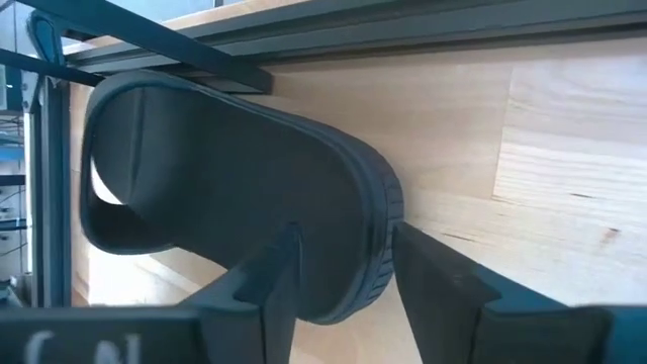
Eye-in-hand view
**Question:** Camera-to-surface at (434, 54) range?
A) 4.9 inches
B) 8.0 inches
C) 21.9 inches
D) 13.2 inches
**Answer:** A

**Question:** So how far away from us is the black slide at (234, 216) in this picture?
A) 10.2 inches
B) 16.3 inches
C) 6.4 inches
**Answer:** C

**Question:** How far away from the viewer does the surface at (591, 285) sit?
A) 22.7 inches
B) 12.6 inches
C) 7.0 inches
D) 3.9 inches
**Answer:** D

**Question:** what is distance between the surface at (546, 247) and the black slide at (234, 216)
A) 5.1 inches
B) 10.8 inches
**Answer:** A

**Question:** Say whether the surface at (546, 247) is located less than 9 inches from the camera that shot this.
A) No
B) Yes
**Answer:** B

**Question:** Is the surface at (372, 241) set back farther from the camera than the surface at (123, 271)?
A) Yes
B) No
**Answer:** B

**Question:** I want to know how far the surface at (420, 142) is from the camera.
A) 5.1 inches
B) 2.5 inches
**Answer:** A

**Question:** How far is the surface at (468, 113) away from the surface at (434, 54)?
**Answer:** 1.1 inches

